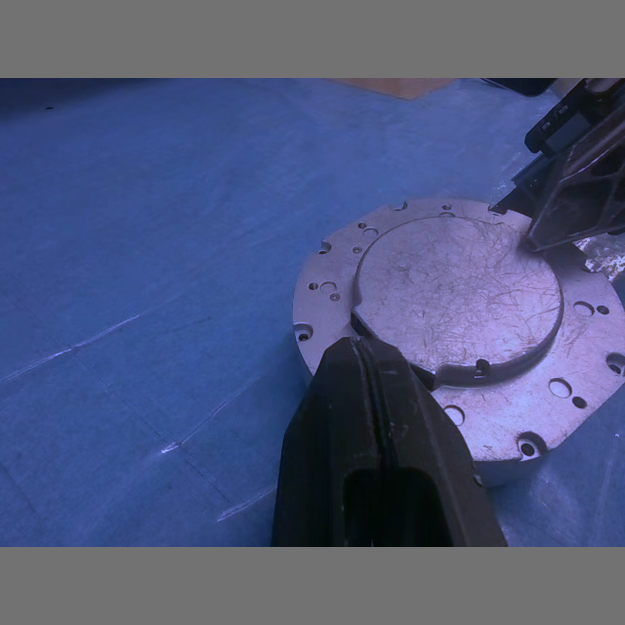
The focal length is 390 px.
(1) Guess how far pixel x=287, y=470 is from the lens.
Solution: 6.3 cm
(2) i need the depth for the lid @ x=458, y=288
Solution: 11.3 cm
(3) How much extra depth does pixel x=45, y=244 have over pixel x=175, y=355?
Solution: 4.6 cm
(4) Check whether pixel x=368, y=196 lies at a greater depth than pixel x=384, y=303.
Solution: Yes
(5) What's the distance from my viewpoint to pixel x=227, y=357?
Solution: 14.8 cm
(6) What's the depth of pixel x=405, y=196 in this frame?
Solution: 23.7 cm
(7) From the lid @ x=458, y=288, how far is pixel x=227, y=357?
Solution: 8.7 cm
